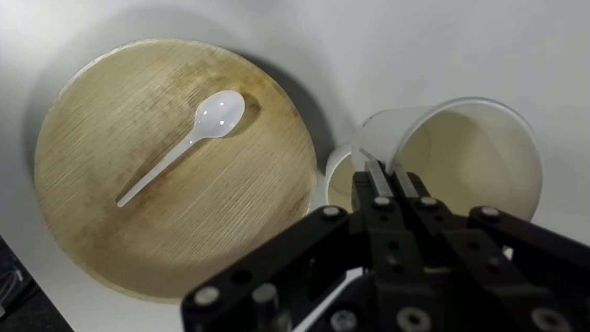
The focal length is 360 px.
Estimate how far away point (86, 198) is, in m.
0.347
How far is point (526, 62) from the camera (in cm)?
37.4
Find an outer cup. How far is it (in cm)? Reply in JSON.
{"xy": [459, 141], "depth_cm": 22.3}
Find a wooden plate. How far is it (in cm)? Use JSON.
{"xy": [231, 194], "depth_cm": 36.6}
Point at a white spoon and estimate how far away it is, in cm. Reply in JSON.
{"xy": [219, 112], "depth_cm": 33.7}
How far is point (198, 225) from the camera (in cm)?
36.7
